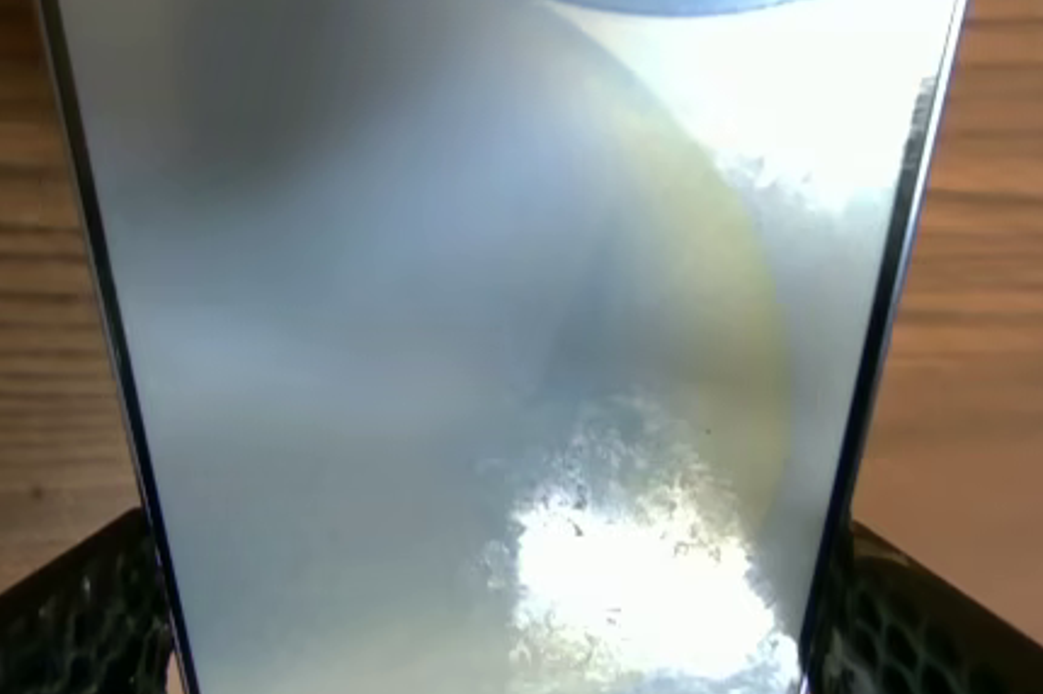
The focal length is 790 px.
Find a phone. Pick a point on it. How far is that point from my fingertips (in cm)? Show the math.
Where the fingertips would meet: pixel (498, 555), depth ≈ 9.5 cm
Phone: pixel (500, 88), depth ≈ 6.4 cm
Ahead = object depth − fingertip depth = 6.4 − 9.5 = -3.1 cm
Right of the fingertips ≈ 0.1 cm
Down from the fingertips ≈ -4.9 cm
Straight-line distance = √(ahead² + right² + down²) = √((-3.1)² + 0.1² + (-4.9)²) = 5.8 cm
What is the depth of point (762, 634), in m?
0.087
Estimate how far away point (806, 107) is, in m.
0.066
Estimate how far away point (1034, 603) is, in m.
0.276
